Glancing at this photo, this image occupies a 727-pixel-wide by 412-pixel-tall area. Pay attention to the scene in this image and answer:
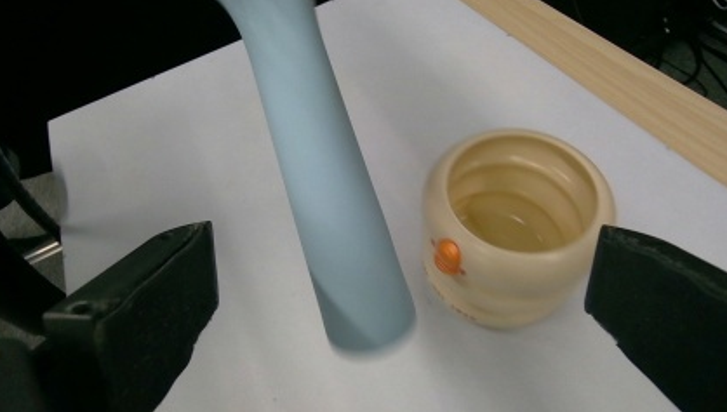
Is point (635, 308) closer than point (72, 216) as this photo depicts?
Yes

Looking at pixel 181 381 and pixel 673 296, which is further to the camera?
pixel 181 381

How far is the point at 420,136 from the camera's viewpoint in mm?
361

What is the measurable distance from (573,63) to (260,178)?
0.352 m

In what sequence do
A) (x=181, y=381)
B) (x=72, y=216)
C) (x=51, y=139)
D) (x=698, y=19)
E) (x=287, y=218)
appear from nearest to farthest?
(x=181, y=381), (x=287, y=218), (x=72, y=216), (x=51, y=139), (x=698, y=19)

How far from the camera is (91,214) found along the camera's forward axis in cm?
36.5

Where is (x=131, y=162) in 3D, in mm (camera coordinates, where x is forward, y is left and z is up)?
(395, 244, 46)

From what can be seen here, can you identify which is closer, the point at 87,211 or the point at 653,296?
the point at 653,296

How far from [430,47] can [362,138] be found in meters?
0.148

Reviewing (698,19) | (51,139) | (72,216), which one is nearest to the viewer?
(72,216)

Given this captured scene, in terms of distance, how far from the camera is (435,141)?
0.355m

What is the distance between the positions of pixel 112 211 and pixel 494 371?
1.197 ft

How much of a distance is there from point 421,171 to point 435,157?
0.020 m

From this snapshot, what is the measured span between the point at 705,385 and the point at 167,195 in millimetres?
392

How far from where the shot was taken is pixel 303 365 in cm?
26.6

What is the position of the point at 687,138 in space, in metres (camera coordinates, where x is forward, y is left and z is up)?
(0.340, -0.294, 0.061)

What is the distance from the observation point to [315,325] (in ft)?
0.919

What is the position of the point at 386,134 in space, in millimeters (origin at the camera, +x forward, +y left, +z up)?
(368, -23, 69)

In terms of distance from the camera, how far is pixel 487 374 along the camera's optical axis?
248 millimetres

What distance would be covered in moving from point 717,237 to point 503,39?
27.3cm

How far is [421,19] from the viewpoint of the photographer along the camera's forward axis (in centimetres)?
45.6

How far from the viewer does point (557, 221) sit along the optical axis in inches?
9.50

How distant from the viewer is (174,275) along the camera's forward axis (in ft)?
0.234
